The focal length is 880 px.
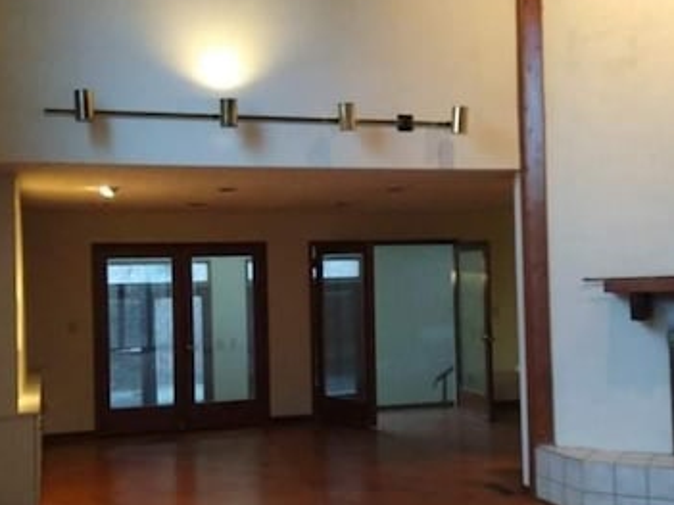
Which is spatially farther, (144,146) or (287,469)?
(287,469)

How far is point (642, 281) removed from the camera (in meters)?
5.28

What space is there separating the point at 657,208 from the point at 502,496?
2.16m

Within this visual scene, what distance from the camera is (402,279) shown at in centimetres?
1068

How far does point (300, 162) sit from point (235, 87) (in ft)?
1.98

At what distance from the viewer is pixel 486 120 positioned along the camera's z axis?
581cm

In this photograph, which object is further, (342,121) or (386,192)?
(386,192)

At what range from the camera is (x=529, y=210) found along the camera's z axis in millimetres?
5832

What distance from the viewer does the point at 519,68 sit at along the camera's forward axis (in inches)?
230

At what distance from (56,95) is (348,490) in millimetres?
3317

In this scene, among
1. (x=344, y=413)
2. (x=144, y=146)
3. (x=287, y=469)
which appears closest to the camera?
(x=144, y=146)

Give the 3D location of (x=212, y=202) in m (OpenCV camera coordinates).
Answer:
(-1.12, -0.45, 7.91)

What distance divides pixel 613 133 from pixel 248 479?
3609 mm

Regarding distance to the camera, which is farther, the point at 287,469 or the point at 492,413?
the point at 492,413

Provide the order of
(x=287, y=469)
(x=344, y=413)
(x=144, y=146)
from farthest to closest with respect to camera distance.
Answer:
(x=344, y=413) > (x=287, y=469) > (x=144, y=146)

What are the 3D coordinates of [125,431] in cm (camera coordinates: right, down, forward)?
(-205, 174, 852)

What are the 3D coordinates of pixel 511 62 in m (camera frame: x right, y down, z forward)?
(1.15, -1.25, 5.85)

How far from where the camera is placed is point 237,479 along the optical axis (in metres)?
6.66

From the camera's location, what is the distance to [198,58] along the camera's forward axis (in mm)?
5305

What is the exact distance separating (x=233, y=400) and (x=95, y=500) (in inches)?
117

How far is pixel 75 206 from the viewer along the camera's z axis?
7.84 metres

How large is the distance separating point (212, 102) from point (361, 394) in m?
4.42

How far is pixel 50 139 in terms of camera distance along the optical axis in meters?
5.04
